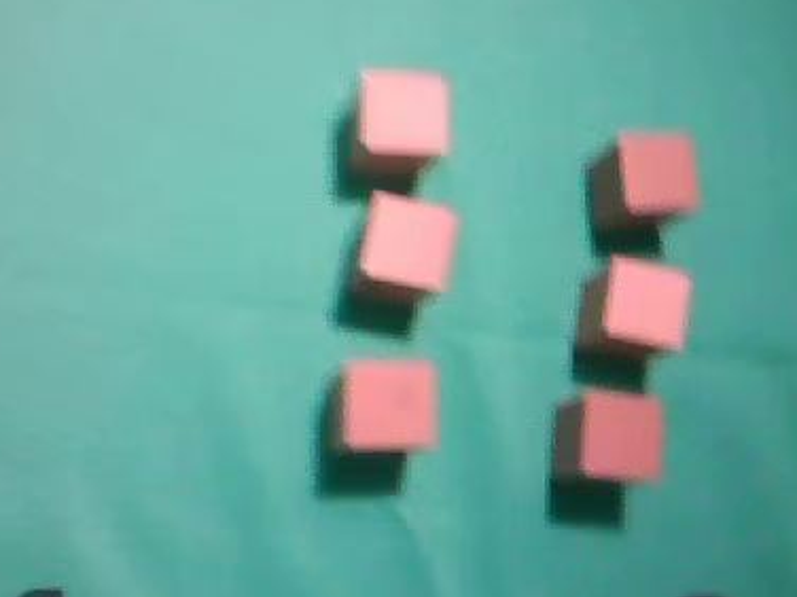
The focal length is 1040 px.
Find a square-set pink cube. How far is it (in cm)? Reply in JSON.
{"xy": [384, 413], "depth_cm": 34.3}
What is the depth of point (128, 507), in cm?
34.6
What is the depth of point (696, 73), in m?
0.431
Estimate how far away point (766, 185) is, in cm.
42.8
